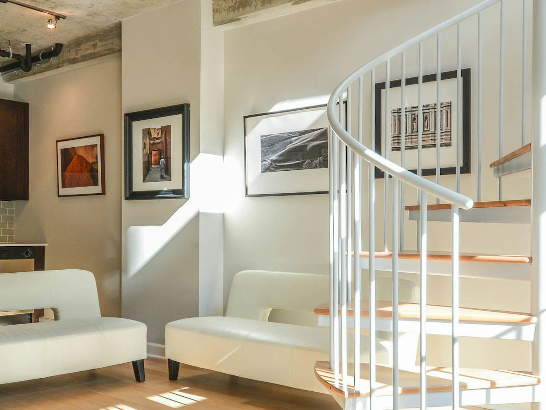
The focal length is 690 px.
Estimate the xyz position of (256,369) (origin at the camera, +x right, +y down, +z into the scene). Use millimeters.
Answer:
(-98, 960, 4033)

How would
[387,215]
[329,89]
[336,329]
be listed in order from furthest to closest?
[329,89] → [387,215] → [336,329]

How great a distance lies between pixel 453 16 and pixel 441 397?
2.54 m

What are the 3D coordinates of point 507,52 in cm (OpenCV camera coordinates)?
(133, -87, 403)

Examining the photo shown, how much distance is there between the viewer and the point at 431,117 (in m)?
4.30

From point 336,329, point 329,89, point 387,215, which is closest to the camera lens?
point 336,329

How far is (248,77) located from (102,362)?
7.89 ft

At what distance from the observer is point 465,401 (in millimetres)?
2592

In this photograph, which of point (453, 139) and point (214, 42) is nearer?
point (453, 139)

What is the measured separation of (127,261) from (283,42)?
7.21 feet

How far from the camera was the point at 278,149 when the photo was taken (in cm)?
507

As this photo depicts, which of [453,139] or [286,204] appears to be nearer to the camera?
[453,139]

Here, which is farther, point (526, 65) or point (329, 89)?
point (329, 89)

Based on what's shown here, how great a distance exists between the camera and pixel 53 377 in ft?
15.2

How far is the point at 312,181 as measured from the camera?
487 cm

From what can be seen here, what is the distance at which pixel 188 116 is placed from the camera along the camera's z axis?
534 cm

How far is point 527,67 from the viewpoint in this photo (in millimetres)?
3960

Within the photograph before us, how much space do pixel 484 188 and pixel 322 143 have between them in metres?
1.19

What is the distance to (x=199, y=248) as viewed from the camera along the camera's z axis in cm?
522

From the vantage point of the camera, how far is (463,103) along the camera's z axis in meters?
4.19

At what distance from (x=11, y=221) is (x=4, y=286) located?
305 cm

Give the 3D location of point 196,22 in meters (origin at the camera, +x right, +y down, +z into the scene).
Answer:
(-0.60, -1.42, 5.34)

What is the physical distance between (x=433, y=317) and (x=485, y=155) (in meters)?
1.72
